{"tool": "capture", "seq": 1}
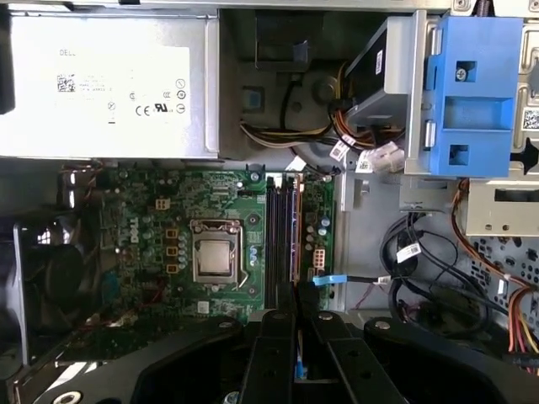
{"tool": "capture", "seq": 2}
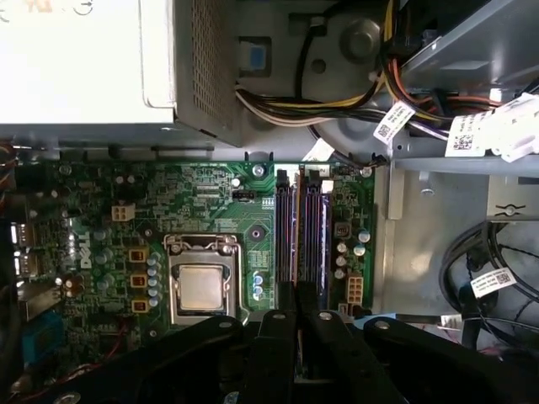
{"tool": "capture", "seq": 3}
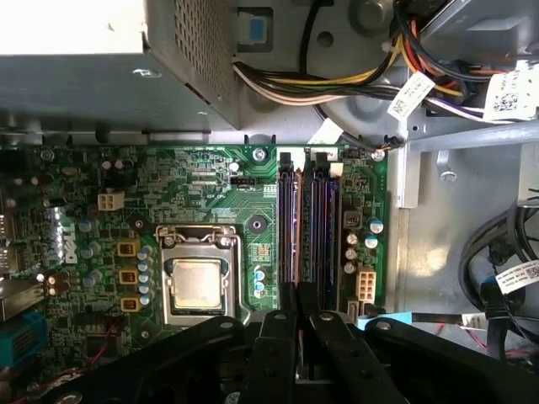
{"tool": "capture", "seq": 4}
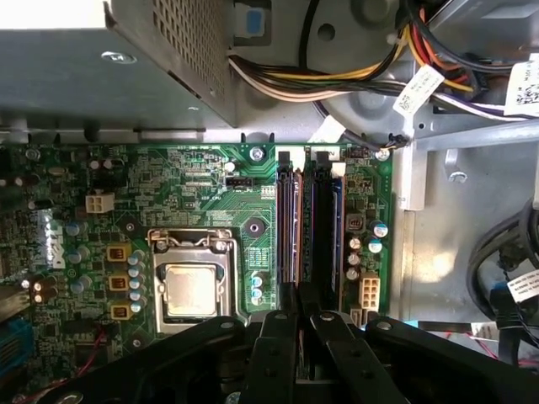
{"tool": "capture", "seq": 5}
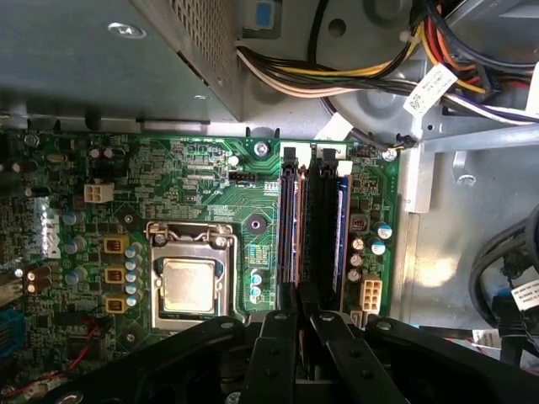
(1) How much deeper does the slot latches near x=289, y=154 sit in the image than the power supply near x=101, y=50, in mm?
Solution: 97
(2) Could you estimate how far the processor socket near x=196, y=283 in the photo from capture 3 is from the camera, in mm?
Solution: 210
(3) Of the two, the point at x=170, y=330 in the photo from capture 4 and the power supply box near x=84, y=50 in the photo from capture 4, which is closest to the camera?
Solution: power supply box near x=84, y=50 in the photo from capture 4
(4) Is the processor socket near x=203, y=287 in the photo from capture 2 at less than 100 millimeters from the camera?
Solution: No.
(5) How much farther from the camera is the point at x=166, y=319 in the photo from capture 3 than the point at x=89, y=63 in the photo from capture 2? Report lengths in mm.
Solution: 134
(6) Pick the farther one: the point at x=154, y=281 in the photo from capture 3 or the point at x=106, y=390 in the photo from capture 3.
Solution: point at x=154, y=281 in the photo from capture 3
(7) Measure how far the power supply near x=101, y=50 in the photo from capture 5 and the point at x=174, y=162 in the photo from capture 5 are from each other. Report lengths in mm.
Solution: 121
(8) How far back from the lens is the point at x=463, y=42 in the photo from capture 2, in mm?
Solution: 130
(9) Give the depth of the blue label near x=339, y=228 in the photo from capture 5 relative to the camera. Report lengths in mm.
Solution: 169
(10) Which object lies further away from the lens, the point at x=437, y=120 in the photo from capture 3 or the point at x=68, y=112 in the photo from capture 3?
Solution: point at x=437, y=120 in the photo from capture 3
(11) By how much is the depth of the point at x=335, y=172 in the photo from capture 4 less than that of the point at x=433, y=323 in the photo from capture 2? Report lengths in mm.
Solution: 53
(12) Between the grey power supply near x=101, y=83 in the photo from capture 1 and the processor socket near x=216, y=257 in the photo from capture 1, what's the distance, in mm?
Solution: 199
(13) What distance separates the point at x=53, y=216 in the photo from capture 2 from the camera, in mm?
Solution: 230
